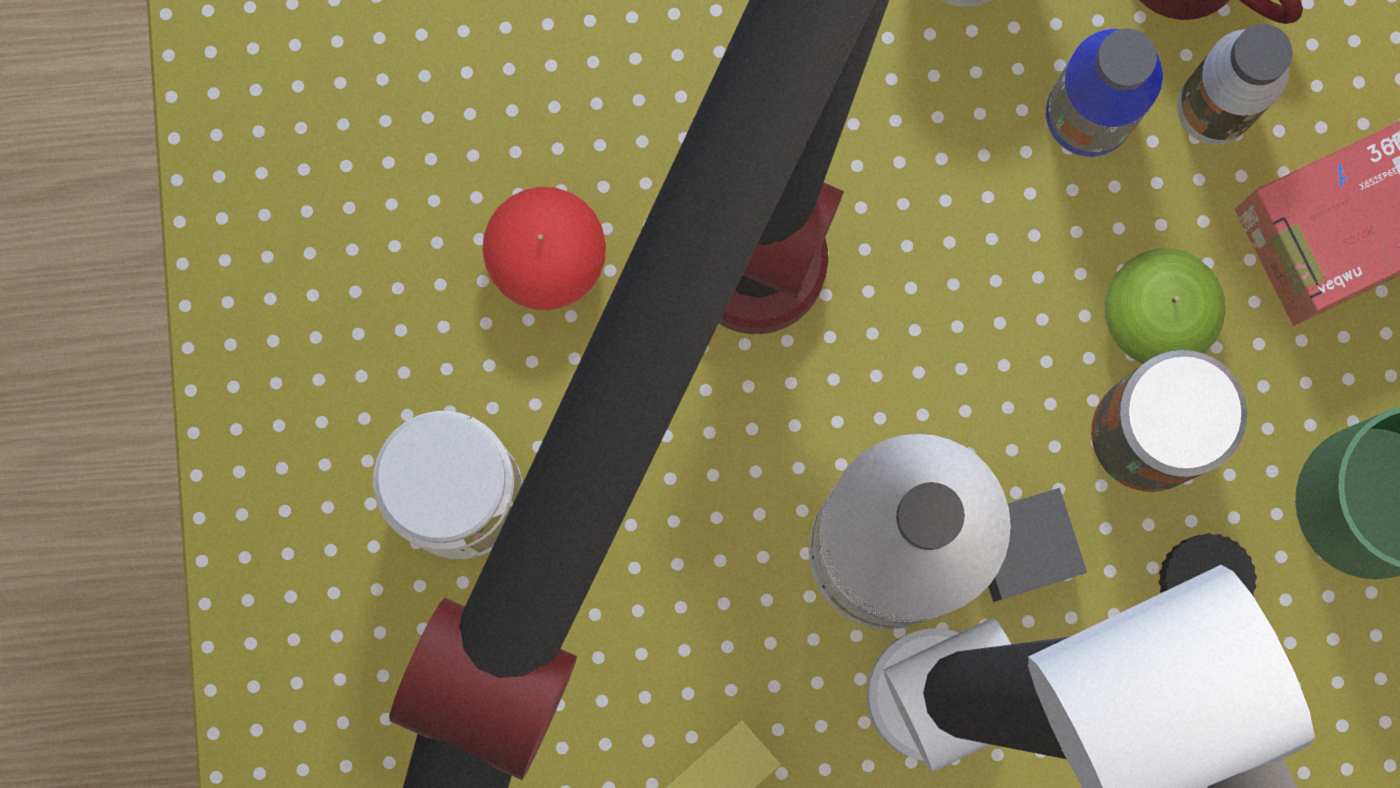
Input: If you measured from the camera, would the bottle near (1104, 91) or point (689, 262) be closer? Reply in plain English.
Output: Point (689, 262) is closer.
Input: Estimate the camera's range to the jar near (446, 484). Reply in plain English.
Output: 4.9 feet, roughly.
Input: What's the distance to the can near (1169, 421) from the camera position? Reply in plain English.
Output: It's about 4.9 feet away.
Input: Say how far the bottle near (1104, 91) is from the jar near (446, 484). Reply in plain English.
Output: Looks like 1.3 feet.
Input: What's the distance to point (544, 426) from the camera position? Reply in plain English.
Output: About 5.3 feet.
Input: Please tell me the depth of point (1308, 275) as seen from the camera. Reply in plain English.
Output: Depth: 5.2 feet.
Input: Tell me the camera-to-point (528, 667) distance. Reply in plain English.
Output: It's 4.2 feet away.
